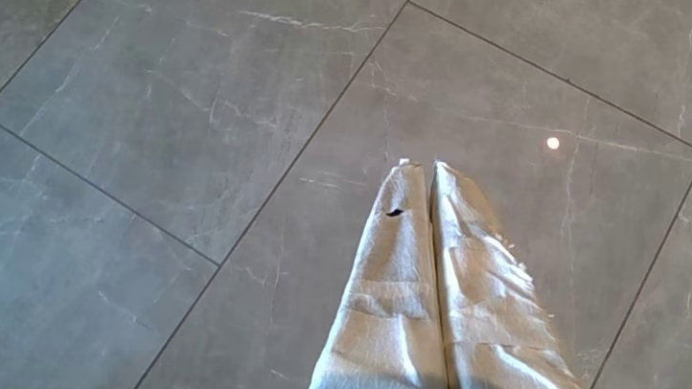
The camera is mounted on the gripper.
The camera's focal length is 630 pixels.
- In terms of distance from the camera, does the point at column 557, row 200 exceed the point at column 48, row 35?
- No.
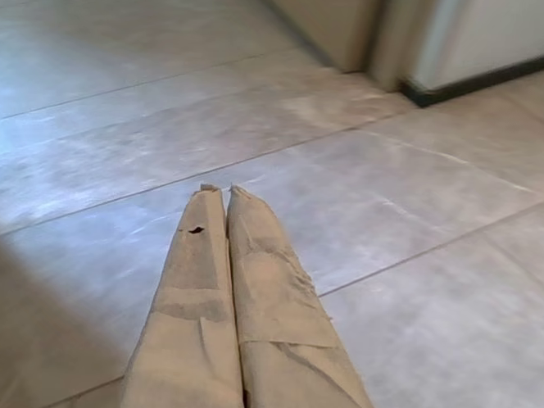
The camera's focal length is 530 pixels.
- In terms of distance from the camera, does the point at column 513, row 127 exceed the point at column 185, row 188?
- Yes.
